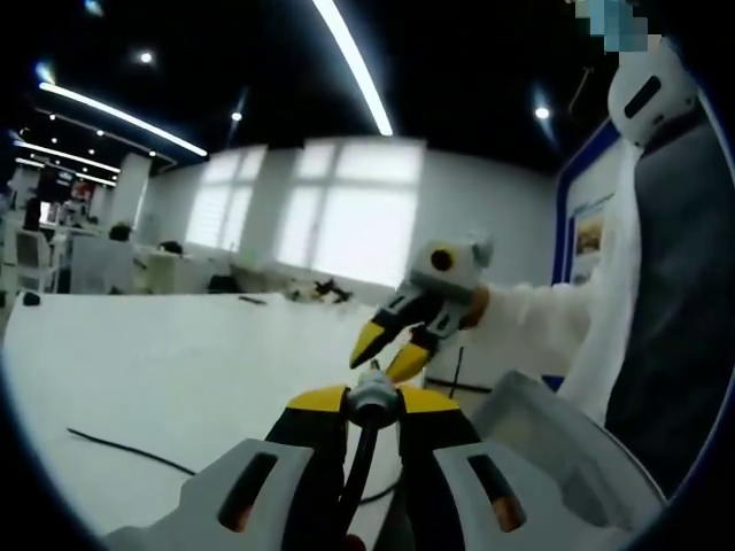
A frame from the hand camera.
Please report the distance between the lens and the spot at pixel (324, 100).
229 centimeters.
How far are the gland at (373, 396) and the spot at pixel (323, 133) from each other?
336 centimeters.
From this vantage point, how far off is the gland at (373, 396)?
9 centimeters.
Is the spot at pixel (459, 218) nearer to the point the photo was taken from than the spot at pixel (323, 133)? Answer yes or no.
Yes.
